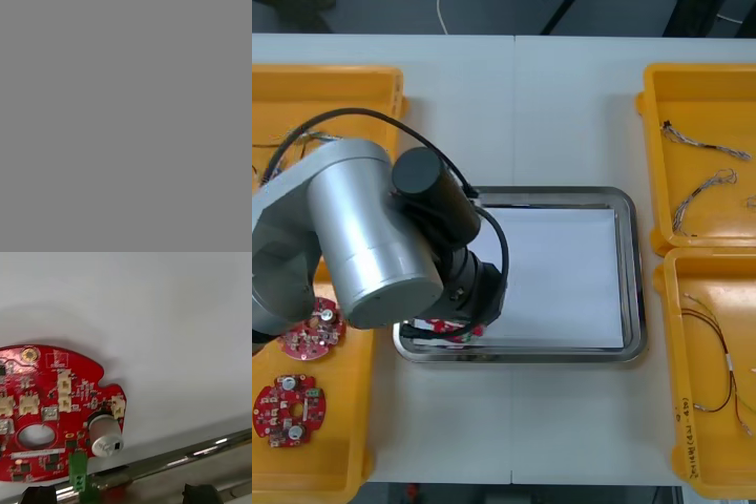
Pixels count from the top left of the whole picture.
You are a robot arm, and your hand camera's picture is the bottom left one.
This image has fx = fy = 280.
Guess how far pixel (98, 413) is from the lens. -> 14.7 centimetres
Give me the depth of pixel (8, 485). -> 16.6 centimetres
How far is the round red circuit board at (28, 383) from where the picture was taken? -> 12.8 centimetres
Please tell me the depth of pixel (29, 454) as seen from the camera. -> 15.4 centimetres
